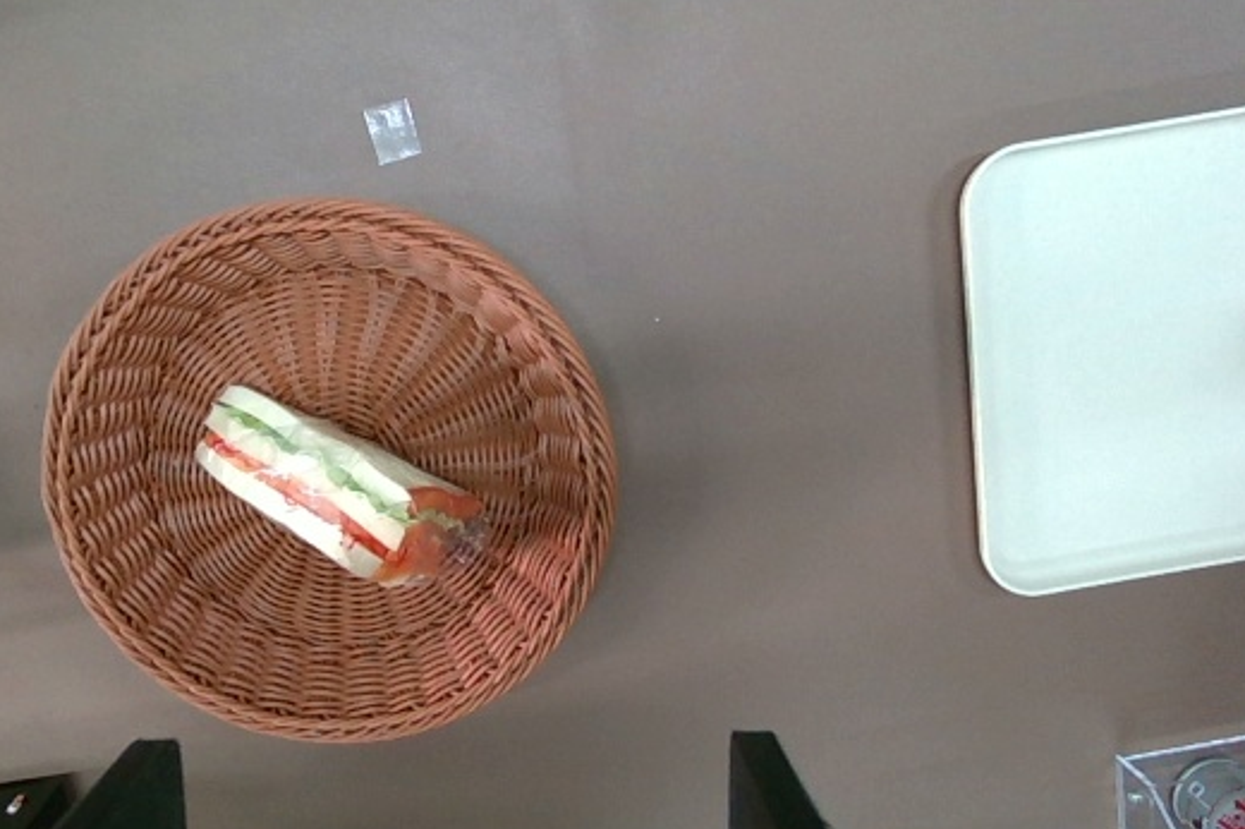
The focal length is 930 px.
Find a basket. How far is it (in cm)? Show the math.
Location: (130, 588)
Opposite edges: (44, 472), (616, 472)
Span in pixels = 616 - 44 = 572 px
True span ≈ 29.4 cm
Depth = focal length · true span / span in pixels = 930 · 29.4 / 572 = 47.8 cm
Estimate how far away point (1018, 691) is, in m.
0.57
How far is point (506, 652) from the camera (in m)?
0.51
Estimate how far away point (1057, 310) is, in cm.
52.4
